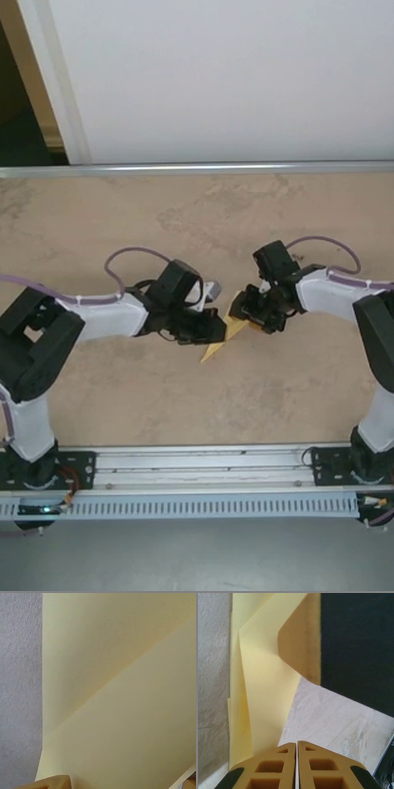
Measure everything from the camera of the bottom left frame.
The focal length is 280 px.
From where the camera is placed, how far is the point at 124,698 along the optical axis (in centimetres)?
8.1

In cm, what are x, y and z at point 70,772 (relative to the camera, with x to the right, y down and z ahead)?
(-1.0, 3.1, 10.9)

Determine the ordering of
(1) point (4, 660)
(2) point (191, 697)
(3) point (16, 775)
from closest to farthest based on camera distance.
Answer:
(2) point (191, 697)
(1) point (4, 660)
(3) point (16, 775)

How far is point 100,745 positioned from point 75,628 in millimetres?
39

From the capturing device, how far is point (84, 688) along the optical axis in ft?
0.297

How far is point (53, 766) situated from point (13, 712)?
0.028 metres

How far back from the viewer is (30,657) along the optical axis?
0.105 metres

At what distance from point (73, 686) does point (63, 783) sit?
0.030 meters

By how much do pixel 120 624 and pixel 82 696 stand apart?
0.028 metres

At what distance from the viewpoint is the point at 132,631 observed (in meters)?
0.073

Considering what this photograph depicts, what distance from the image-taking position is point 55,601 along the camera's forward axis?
87 mm

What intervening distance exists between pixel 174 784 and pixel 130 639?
0.156 feet

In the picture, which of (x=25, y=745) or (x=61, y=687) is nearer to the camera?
(x=61, y=687)

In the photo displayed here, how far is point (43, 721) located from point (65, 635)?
0.134ft

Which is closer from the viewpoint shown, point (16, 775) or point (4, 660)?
point (4, 660)

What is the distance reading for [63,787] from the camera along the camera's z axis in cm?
8.5

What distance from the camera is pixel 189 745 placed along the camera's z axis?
77 mm

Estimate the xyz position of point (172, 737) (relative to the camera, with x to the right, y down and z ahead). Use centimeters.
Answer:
(2.1, 1.3, 7.8)

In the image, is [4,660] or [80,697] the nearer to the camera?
[80,697]

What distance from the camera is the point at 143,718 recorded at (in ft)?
0.263

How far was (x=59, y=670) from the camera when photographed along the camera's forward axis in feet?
0.316

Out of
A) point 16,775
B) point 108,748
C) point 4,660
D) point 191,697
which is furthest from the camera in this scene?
point 16,775

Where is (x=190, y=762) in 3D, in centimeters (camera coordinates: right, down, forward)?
(2.7, 2.1, 8.0)
